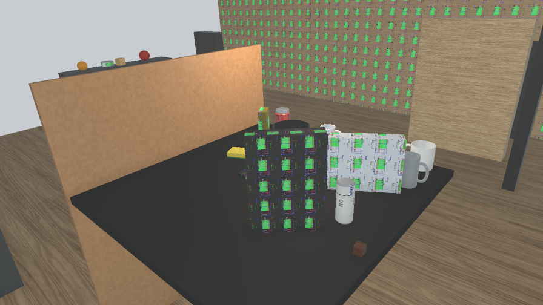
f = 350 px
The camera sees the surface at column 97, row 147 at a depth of 130.1 cm.
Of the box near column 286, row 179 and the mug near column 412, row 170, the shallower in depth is the box.
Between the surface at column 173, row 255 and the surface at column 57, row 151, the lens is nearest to the surface at column 173, row 255.
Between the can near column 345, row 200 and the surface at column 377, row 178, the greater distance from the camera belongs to the surface at column 377, row 178.
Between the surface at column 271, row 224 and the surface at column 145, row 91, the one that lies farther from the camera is the surface at column 145, row 91.
